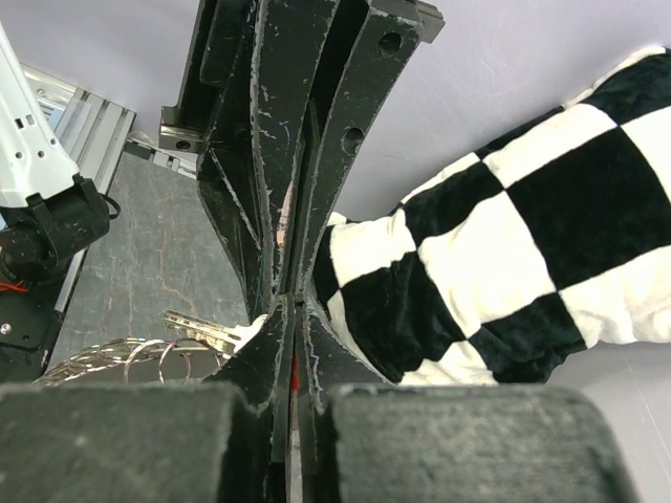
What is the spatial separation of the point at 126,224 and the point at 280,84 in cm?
53.1

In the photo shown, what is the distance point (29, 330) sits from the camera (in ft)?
1.478

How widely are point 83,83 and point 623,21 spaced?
76.1cm

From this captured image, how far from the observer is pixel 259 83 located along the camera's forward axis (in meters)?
0.134

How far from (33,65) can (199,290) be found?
413 mm

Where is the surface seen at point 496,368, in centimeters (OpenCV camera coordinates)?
(22.1, 16.2, 64.3)

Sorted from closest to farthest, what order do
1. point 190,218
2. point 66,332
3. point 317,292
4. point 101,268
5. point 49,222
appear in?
1. point 49,222
2. point 66,332
3. point 101,268
4. point 190,218
5. point 317,292

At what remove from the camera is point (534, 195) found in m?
0.609

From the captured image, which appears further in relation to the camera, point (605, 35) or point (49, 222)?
point (605, 35)

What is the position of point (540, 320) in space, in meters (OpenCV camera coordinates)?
(0.266, 0.090, 0.610)

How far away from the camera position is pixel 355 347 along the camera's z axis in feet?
2.076

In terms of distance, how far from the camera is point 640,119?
586 mm

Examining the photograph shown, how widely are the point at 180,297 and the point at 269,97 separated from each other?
0.496 m

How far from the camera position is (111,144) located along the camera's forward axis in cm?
64.2

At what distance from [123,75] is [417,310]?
1.775ft

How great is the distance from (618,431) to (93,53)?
0.928m

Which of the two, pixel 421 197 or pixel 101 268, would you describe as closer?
pixel 101 268

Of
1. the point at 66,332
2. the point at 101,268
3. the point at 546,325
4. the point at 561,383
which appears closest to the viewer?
the point at 66,332

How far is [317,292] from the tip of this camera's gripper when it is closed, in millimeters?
571

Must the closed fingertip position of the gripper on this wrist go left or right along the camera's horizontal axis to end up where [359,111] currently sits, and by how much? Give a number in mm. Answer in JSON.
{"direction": "right", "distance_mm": 21}

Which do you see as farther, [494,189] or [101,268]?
[494,189]

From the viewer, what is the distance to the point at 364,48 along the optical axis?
138mm

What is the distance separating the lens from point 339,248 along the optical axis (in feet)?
2.257

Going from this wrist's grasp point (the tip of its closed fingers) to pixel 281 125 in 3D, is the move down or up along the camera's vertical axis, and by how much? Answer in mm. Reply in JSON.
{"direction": "up", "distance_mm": 57}

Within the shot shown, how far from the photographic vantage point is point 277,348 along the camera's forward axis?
97mm

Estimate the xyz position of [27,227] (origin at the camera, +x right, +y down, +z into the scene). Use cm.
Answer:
(-27.9, -2.1, 38.8)

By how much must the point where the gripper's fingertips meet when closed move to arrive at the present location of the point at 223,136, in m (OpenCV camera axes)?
(-0.031, -0.062, 0.027)
